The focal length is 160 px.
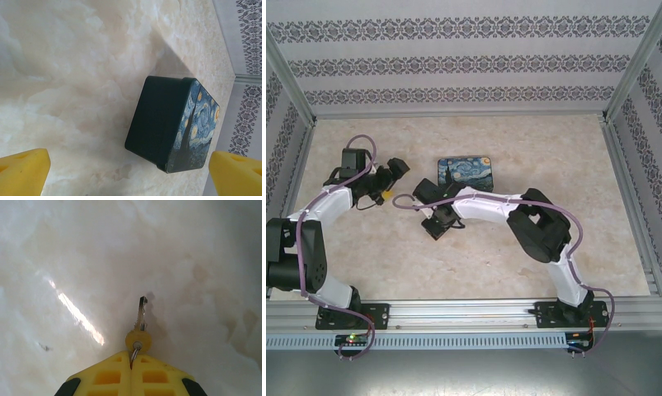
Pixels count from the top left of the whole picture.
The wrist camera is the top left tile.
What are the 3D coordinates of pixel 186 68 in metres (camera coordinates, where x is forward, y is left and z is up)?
(0.355, -0.129, 0.068)

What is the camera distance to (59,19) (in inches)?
5.81

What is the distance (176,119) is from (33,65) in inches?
6.54

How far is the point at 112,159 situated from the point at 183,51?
25.0cm

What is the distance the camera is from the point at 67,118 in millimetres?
171

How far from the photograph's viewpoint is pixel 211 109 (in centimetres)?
28.6

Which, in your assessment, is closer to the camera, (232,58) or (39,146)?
(39,146)

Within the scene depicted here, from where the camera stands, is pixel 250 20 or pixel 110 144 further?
pixel 250 20

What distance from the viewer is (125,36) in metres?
0.209

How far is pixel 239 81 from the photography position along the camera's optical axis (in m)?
0.779

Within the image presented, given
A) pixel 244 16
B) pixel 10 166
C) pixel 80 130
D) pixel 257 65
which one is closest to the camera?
pixel 10 166

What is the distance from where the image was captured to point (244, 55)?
0.624 m

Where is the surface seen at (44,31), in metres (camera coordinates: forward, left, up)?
(0.140, 0.074, 0.060)

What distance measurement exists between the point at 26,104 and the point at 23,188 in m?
0.087

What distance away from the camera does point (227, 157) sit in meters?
0.080

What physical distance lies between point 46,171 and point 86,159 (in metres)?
0.111

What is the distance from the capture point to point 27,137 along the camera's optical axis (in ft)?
0.477
